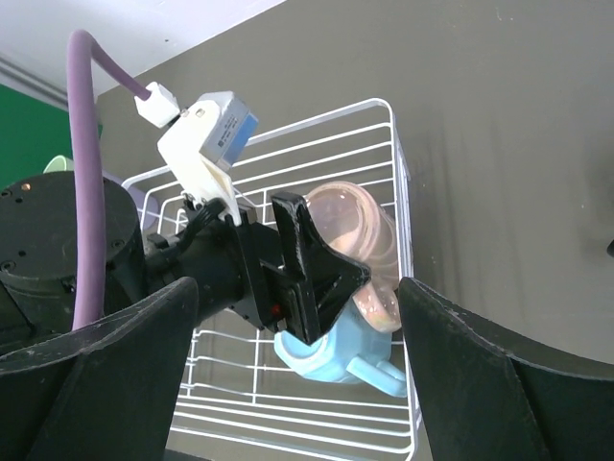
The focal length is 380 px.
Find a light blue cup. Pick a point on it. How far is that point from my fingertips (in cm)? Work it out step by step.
Where the fingertips would meet: at (297, 284), depth ~ 14.9 cm
Light blue cup: at (352, 354), depth ~ 30.1 cm
Forward = object depth - fingertip depth = 30.1 - 14.9 = 15.2 cm
Right of the fingertips ~ 4.0 cm
Down from the fingertips ~ 7.7 cm
Distance = sqrt(forward**2 + right**2 + down**2) = sqrt(15.2**2 + 4.0**2 + 7.7**2) = 17.5 cm
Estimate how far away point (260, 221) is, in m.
0.53
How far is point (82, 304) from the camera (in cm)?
12.6
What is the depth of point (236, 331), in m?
0.51
